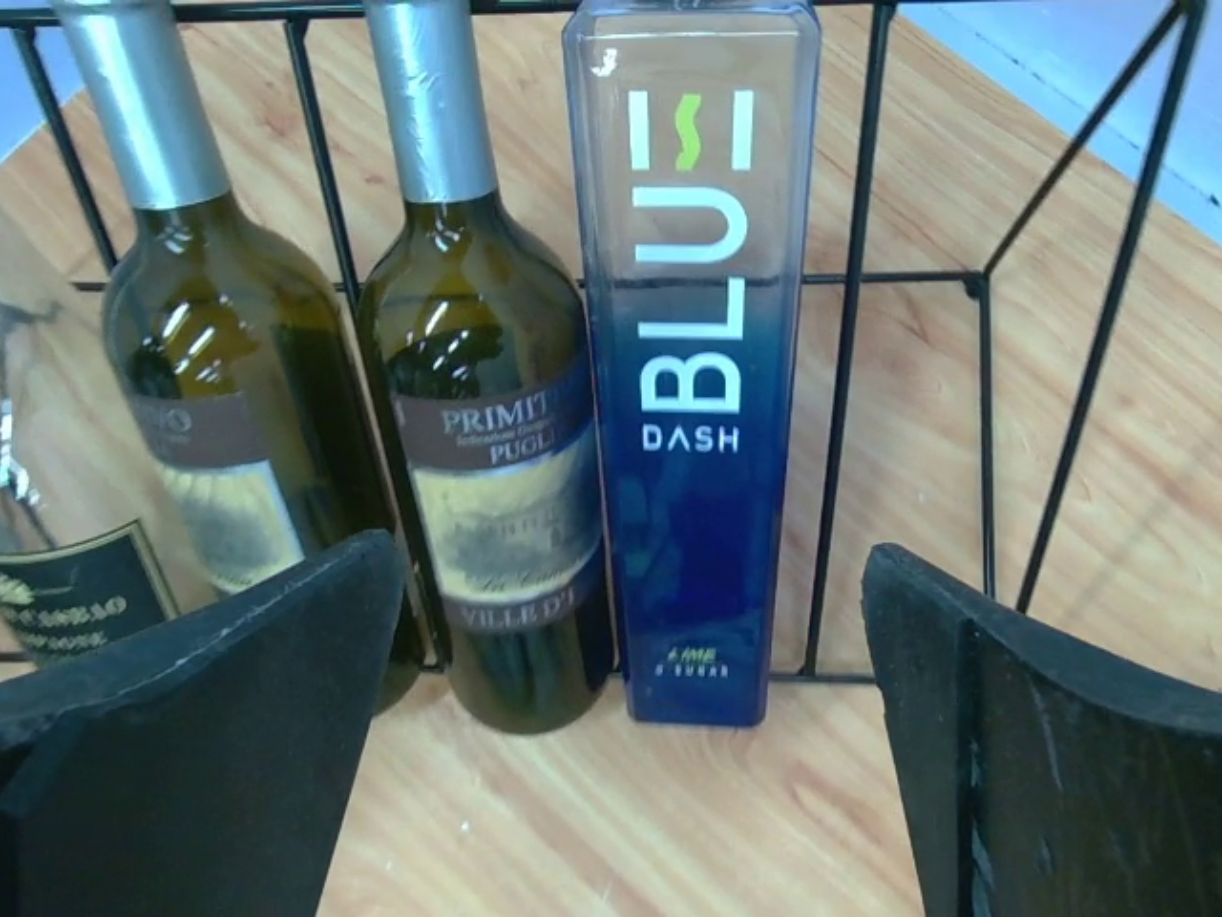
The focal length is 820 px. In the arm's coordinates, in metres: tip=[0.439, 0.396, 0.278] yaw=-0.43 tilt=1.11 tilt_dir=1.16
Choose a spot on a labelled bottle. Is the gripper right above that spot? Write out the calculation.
Labelled bottle: at (29, 463)
Spot straight below the gripper: (664, 600)
Error right in the picture ≈ -0.216 m
Error up in the picture ≈ 0.045 m
Picture right, in the arm's axes = (cos(yaw), sin(yaw)) = (cos(-0.43), sin(-0.43)) = (0.909, -0.417)
Picture up, in the arm's axes = (-sin(yaw), cos(yaw)) = (0.417, 0.909)
Move = error right × picture right + error up × picture up = -0.216 × (0.909, -0.417) + 0.045 × (0.417, 0.909) = (-0.178, 0.131) m
Goal = tip + move = (0.439, 0.396) + (-0.178, 0.131) = (0.261, 0.527) m
Distance to move = √((-0.178)² + 0.131²) = 0.221 m
Lined up (within 0.02 m)? 0.221 ≥ 0.02, so no
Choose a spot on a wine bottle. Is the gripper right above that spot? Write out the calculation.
Wine bottle: at (231, 352)
Spot straight below the gripper: (664, 600)
Error right in the picture ≈ -0.131 m
Error up in the picture ≈ 0.072 m
Picture right, in the arm's axes = (cos(yaw), sin(yaw)) = (cos(-0.43), sin(-0.43)) = (0.909, -0.417)
Picture up, in the arm's axes = (-sin(yaw), cos(yaw)) = (0.417, 0.909)
Move = error right × picture right + error up × picture up = -0.131 × (0.909, -0.417) + 0.072 × (0.417, 0.909) = (-0.089, 0.120) m
Goal = tip + move = (0.439, 0.396) + (-0.089, 0.120) = (0.350, 0.516) m
Distance to move = √((-0.089)² + 0.120²) = 0.149 m
Lined up (within 0.02 m)? 0.149 ≥ 0.02, so no
